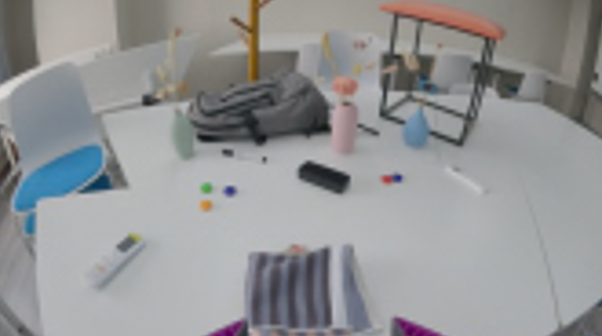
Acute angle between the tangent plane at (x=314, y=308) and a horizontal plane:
4 degrees
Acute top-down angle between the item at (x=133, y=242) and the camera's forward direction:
23 degrees
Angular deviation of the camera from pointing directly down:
58 degrees
